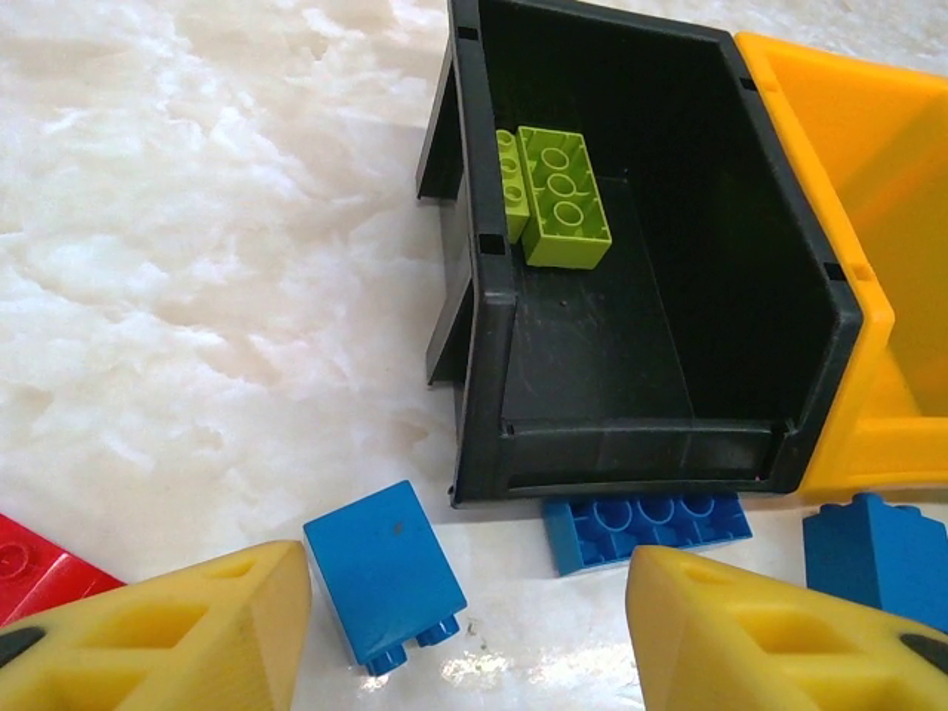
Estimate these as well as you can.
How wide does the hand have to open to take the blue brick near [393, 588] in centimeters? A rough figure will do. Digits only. 3
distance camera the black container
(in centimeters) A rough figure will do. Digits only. 25
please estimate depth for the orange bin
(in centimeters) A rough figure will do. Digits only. 27
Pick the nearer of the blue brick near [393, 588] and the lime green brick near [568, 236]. blue brick
